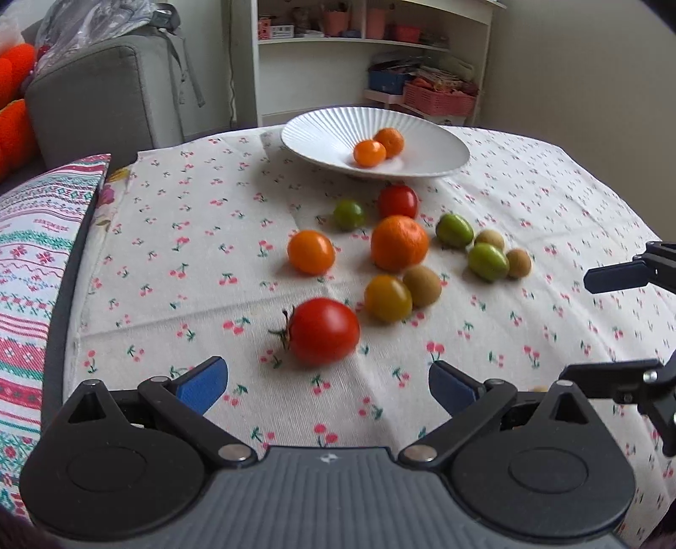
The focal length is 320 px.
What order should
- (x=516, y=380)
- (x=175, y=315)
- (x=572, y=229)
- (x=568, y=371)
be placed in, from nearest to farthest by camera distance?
(x=568, y=371) → (x=516, y=380) → (x=175, y=315) → (x=572, y=229)

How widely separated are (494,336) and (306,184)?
0.229 meters

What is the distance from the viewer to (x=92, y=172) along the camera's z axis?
285 mm

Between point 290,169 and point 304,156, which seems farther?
point 290,169

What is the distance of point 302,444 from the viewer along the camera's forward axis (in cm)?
14.6

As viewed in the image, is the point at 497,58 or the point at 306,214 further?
the point at 497,58

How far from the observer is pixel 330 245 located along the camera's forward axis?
0.221 metres

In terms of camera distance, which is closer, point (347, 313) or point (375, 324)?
point (347, 313)

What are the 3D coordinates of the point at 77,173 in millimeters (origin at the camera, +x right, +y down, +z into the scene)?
(-304, -140, 272)

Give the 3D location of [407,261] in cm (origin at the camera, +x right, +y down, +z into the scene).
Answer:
(5.5, -1.9, 21.3)

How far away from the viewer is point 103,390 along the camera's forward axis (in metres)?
0.076

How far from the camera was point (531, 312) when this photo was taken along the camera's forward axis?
20.7 centimetres

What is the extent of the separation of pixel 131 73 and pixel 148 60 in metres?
0.062

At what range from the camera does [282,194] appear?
0.299 meters

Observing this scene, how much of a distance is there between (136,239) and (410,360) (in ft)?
0.831

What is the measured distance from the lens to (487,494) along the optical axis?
0.043 meters

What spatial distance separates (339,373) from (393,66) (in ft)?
4.683

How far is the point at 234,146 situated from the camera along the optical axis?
1.244ft

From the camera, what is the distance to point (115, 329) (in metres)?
0.186

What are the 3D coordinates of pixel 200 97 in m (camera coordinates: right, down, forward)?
(-0.348, -0.521, 0.691)

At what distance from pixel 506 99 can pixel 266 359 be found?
1432mm

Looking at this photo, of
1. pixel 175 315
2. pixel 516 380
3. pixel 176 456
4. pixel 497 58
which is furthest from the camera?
pixel 497 58

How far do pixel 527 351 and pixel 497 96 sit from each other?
1.372 metres
